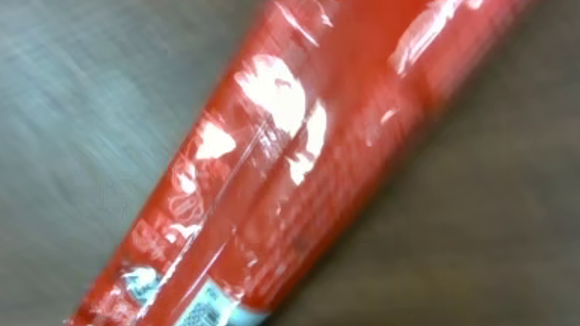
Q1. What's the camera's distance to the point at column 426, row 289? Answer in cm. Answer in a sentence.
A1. Along the camera's viewing axis, the point at column 426, row 289 is 8.2 centimetres out.

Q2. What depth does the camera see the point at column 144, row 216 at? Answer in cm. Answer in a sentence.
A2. The depth of the point at column 144, row 216 is 9.0 centimetres.

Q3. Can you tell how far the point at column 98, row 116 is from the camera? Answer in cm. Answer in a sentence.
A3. Along the camera's viewing axis, the point at column 98, row 116 is 9.1 centimetres out.

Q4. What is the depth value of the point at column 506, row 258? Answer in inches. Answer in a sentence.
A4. Looking through the camera, the point at column 506, row 258 is about 3.1 inches away.

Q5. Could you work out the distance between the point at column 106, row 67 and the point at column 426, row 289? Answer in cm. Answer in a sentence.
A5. Between the point at column 106, row 67 and the point at column 426, row 289, the distance is 6.9 centimetres.

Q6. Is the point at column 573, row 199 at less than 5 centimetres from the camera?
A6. No

